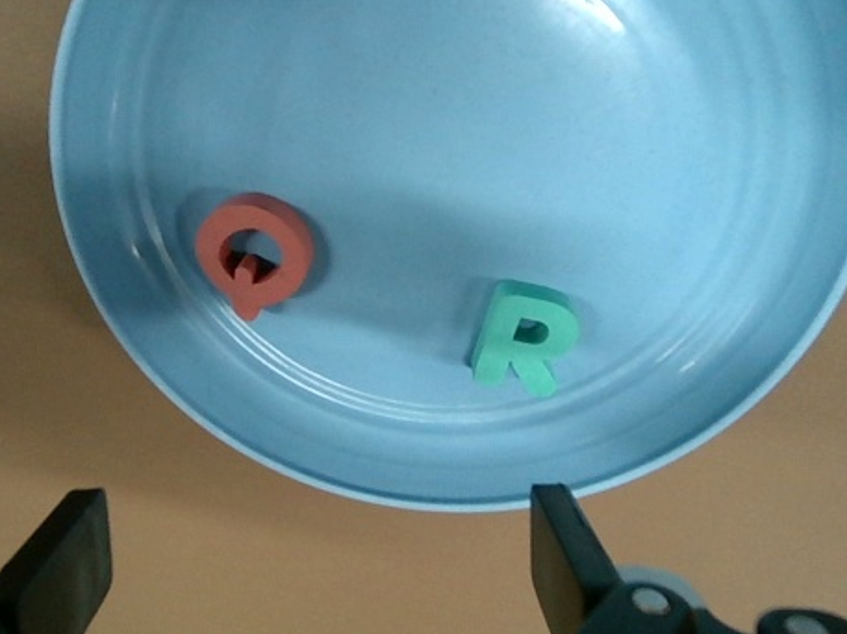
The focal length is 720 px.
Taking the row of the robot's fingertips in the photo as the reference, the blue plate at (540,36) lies above it.
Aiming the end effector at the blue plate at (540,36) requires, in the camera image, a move up.
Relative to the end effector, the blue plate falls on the right.
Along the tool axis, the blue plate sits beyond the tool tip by 23 mm.
